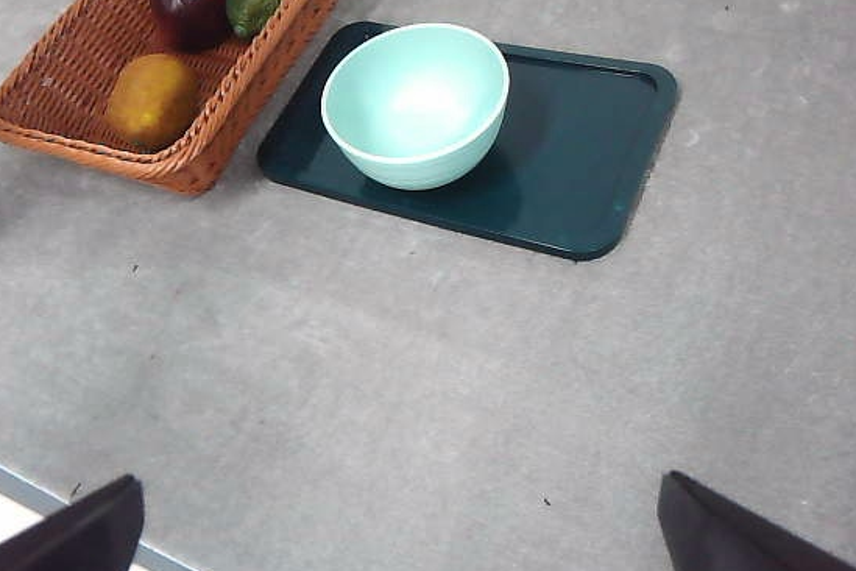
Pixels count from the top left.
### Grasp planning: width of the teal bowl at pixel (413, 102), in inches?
Maybe 4.6 inches.

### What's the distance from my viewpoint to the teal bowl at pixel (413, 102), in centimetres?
It's roughly 49.1 centimetres from the lens.

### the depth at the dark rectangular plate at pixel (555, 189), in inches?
Around 17.8 inches.

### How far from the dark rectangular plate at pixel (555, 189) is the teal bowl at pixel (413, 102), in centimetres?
I'd say 12.0 centimetres.

